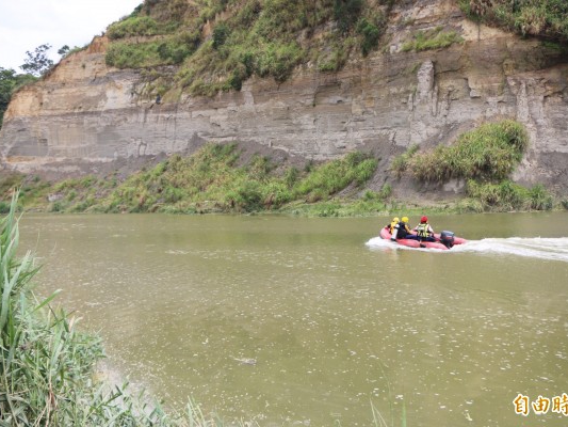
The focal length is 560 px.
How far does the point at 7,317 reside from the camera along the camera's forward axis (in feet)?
13.4

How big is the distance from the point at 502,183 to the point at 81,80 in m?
38.7

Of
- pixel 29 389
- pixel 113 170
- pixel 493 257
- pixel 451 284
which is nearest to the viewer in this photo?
pixel 29 389

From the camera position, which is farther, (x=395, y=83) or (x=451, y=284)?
(x=395, y=83)

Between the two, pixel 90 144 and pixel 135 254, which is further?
pixel 90 144

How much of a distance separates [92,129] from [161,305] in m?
43.2

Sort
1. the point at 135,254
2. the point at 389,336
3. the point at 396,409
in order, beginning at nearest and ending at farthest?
the point at 396,409 < the point at 389,336 < the point at 135,254

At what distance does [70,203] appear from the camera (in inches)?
1811

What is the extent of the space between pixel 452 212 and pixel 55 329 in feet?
75.5

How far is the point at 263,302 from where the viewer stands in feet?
32.9

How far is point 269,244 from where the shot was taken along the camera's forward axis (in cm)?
1818

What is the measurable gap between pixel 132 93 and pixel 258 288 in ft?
133

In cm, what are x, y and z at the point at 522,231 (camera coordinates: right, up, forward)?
(782, -58, 1834)

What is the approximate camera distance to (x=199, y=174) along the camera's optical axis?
3987 centimetres

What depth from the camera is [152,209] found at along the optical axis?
3942 cm

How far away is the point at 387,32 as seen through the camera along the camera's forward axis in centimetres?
3323

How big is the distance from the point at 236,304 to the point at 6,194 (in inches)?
1804

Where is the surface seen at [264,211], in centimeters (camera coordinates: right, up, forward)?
(-113, 9, 3314)

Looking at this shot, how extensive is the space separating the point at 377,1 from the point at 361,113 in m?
6.84

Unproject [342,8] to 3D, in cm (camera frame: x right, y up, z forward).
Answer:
(363, 1270, 3472)

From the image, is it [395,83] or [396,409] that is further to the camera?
[395,83]

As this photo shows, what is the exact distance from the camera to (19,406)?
13.0ft

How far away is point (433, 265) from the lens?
13.5m
